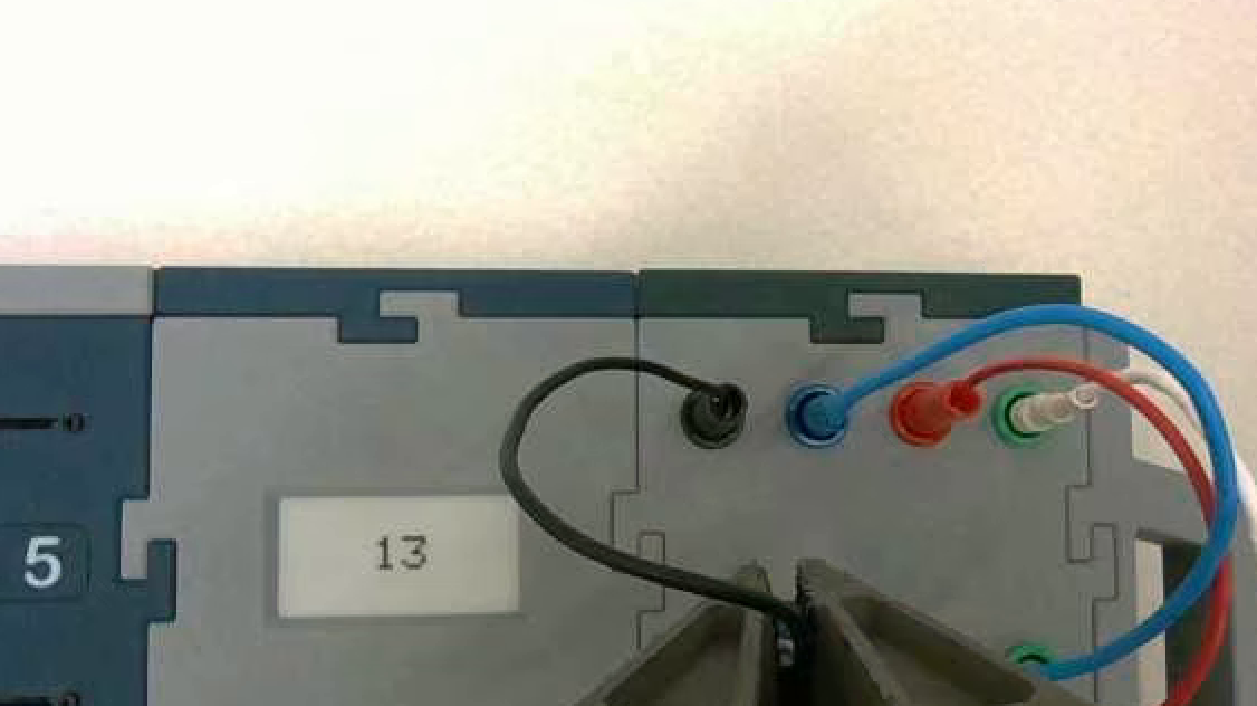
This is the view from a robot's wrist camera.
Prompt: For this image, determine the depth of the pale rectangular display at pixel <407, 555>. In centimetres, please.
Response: The depth is 20.0 centimetres.

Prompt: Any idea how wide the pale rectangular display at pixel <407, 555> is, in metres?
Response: Probably around 0.024 metres.

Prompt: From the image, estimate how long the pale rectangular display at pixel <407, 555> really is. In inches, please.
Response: Best guess, 1.9 inches.

